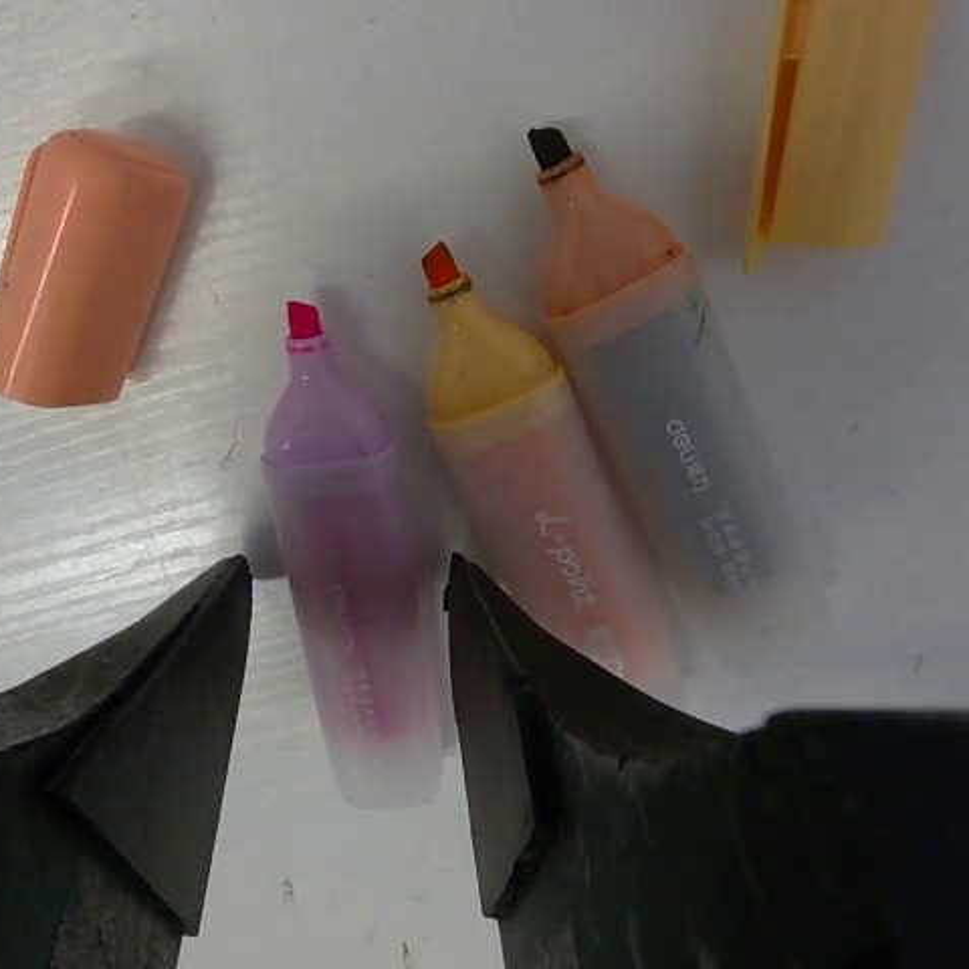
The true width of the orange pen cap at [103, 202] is 22 millimeters.
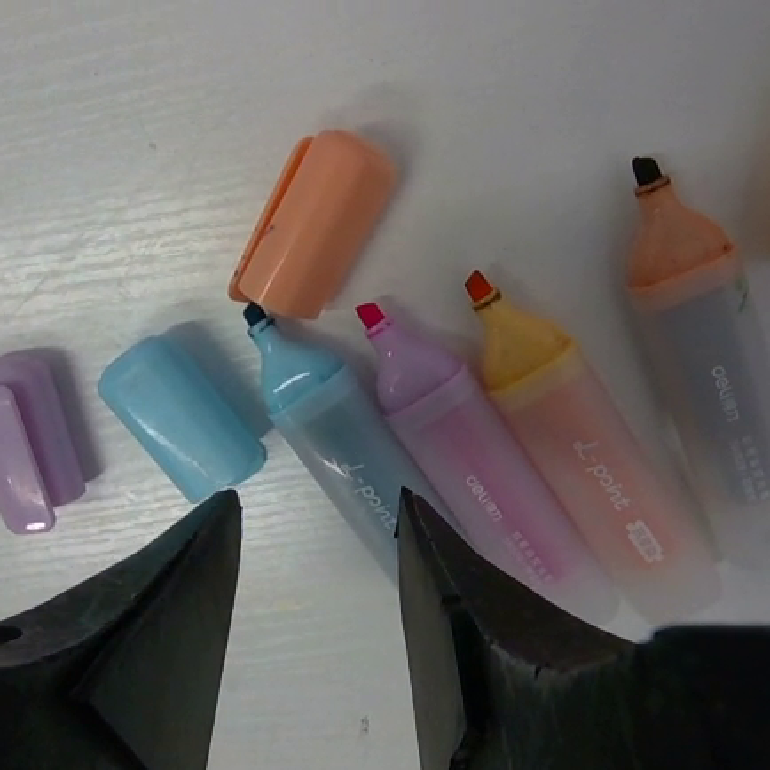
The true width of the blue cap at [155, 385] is 22 millimeters.
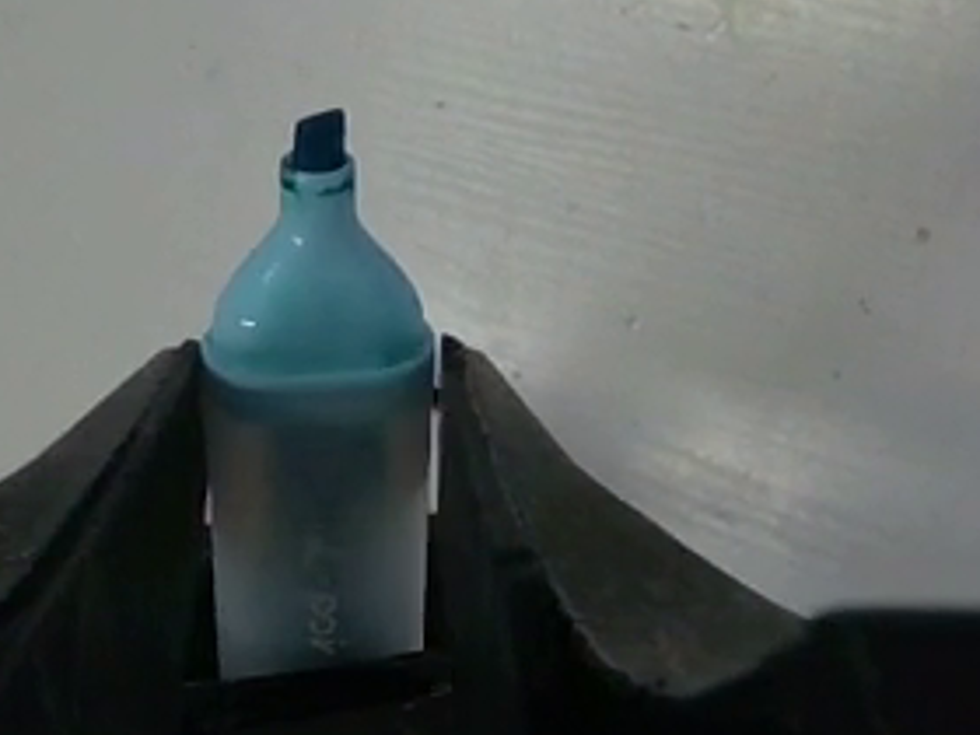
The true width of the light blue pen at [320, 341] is 23 millimeters.
